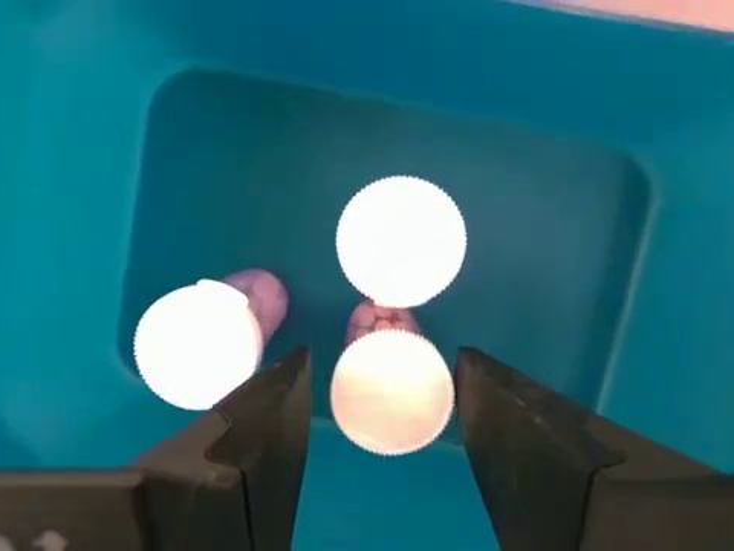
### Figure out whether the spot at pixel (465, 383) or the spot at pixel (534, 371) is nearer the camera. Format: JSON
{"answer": "spot at pixel (465, 383)"}

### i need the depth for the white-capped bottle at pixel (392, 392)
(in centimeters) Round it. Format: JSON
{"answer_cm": 10}

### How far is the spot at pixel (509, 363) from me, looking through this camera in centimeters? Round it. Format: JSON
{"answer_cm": 17}

